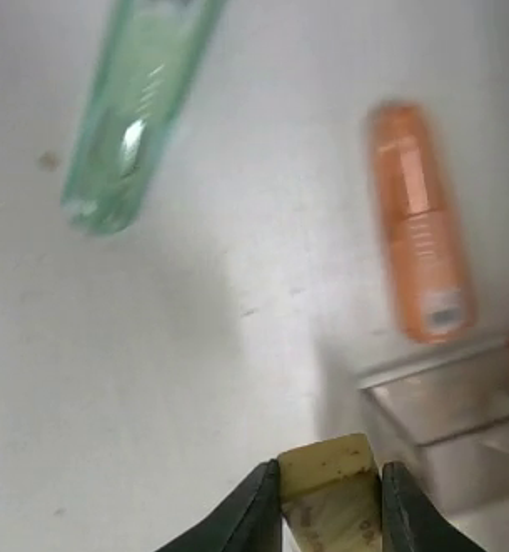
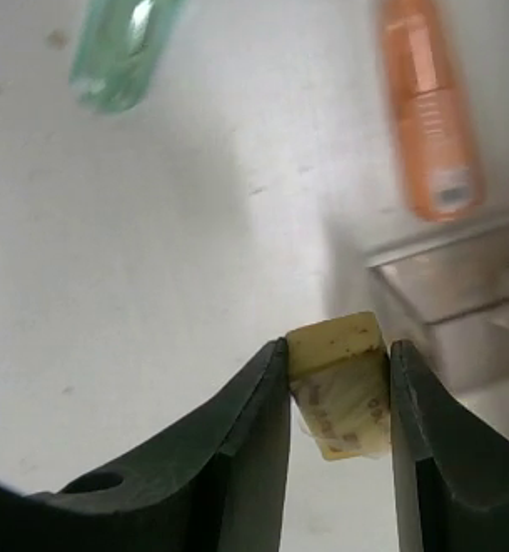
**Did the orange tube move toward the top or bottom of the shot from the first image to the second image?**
Top

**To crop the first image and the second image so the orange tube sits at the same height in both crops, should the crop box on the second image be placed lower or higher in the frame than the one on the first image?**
Higher

